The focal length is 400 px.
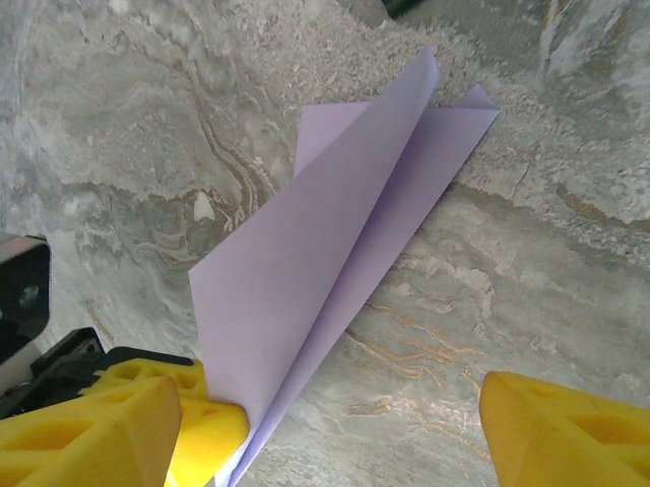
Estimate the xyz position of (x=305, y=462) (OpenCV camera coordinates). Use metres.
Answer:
(-0.011, 0.111, 0.200)

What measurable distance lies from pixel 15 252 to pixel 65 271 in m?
0.311

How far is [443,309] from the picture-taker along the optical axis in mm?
146

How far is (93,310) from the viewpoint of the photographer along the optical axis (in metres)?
0.369

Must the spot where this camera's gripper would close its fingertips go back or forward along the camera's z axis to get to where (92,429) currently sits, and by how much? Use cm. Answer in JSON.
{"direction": "back", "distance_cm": 2.6}

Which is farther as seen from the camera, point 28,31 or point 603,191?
point 28,31

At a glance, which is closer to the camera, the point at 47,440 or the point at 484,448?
the point at 47,440

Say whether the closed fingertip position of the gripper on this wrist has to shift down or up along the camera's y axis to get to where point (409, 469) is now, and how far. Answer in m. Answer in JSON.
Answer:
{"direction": "down", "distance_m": 0.057}

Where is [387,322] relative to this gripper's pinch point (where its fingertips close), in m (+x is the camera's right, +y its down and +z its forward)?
(0.024, -0.003, 0.069)

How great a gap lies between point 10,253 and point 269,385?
0.350 feet

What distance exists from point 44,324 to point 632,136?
22.3 cm

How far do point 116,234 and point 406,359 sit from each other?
0.878ft

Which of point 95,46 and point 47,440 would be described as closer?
point 47,440

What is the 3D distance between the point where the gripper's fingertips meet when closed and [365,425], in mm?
93

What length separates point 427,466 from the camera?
0.509 ft

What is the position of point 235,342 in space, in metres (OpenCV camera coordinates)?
(-0.033, 0.036, 0.144)

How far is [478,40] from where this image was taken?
130 mm

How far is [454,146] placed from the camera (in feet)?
0.452

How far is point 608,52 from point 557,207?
44 mm

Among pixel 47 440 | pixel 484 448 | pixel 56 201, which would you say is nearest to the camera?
pixel 47 440

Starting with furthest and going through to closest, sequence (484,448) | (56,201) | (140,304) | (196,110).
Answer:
(56,201) > (140,304) > (196,110) > (484,448)

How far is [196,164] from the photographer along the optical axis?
0.788 ft

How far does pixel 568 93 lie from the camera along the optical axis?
115mm

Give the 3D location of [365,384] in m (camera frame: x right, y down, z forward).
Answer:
(0.017, 0.061, 0.171)

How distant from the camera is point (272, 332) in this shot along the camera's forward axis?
0.465 ft

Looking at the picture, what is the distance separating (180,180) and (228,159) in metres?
0.052

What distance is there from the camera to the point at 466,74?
0.133 m
